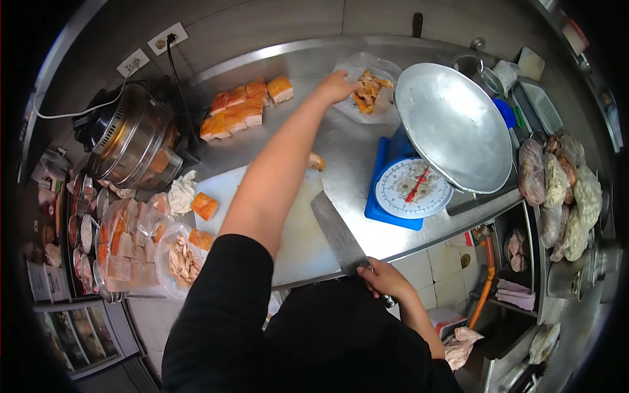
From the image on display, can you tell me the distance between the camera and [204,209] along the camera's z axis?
480 mm

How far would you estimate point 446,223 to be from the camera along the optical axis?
0.55 m

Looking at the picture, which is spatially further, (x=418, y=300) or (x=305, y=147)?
(x=418, y=300)

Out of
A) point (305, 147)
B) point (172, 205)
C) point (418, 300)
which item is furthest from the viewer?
point (172, 205)

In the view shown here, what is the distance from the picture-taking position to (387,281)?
0.36 metres

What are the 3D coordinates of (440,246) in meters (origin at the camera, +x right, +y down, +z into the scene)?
(0.991, 0.397, 1.440)

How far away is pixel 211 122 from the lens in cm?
56.7

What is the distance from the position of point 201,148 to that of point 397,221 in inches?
26.97

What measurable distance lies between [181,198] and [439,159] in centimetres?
66.4

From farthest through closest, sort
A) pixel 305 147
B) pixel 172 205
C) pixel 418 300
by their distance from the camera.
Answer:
pixel 172 205 > pixel 418 300 > pixel 305 147

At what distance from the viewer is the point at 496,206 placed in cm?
57.5

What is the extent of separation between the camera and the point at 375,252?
0.53m

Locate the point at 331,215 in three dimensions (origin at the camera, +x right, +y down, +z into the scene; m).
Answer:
(0.022, 0.041, 0.484)

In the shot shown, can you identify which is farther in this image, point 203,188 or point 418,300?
point 203,188

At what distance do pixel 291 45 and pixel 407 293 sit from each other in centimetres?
77.8

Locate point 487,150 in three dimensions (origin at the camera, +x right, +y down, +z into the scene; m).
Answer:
(0.344, -0.101, 0.304)

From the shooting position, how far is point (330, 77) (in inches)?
14.40

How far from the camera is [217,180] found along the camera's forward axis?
574mm

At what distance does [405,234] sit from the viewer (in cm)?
54.9

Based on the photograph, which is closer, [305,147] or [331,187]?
[305,147]

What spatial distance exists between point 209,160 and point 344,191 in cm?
47.2

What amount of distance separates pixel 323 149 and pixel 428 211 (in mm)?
359

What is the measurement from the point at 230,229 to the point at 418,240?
0.52 meters
